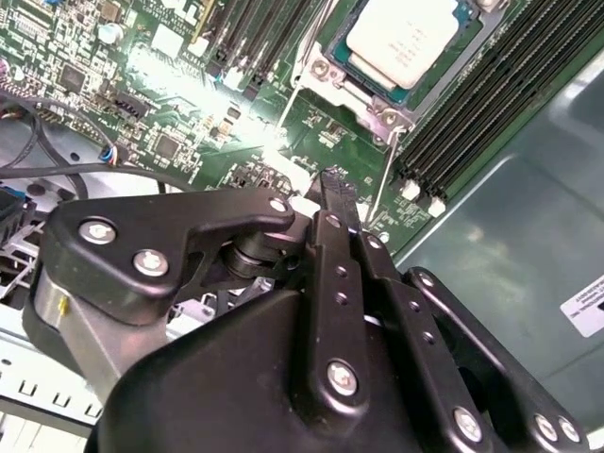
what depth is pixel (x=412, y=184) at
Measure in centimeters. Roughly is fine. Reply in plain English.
Measured from the camera, pixel (x=412, y=184) is 21 cm away.
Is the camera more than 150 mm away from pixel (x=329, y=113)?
Yes
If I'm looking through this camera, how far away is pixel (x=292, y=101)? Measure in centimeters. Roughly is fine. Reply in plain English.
The distance from the camera to pixel (x=292, y=101) is 20 cm.
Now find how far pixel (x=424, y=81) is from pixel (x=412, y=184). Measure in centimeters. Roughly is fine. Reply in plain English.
Measured in 3D, the distance from pixel (x=412, y=184) to pixel (x=424, y=81) is 6 cm.
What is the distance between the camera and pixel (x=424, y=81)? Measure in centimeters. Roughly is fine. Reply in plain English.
The z-distance from the camera to pixel (x=424, y=81) is 20 cm.
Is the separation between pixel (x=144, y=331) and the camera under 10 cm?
Yes
